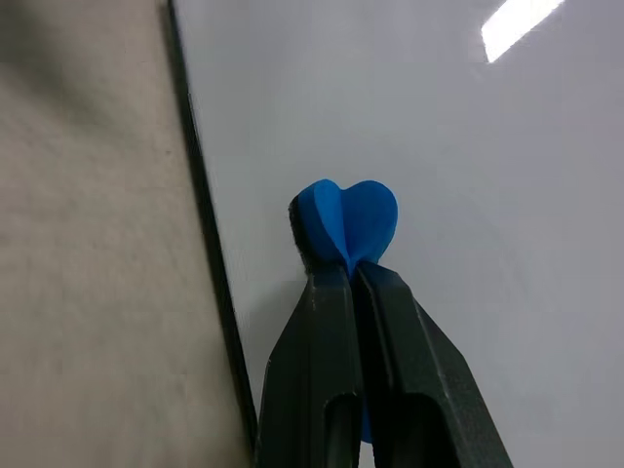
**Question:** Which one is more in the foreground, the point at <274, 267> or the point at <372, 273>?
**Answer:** the point at <372, 273>

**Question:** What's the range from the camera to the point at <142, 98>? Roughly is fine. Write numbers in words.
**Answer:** sixteen centimetres

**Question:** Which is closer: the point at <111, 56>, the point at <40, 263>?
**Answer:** the point at <40, 263>

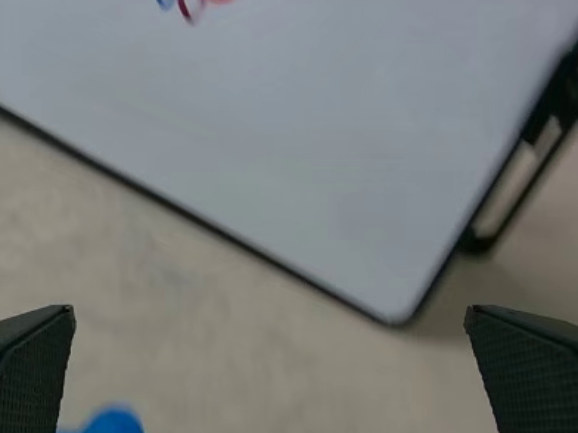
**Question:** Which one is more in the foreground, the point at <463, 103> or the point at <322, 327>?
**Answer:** the point at <463, 103>

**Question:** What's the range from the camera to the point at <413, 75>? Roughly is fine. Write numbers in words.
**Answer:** twenty-one centimetres

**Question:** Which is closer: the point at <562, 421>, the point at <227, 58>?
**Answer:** the point at <562, 421>

